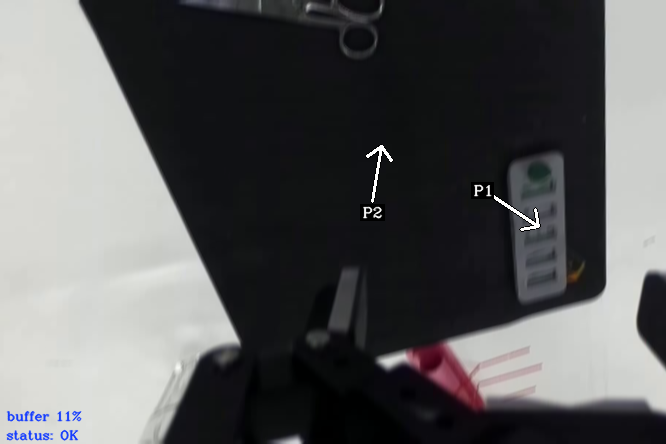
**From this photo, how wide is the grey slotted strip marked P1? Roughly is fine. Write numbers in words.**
Five centimetres.

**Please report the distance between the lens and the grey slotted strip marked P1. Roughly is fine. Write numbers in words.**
Forty-seven centimetres.

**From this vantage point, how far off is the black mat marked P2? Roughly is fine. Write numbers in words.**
Forty-two centimetres.

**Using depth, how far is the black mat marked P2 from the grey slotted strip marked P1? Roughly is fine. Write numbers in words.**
Seventeen centimetres.

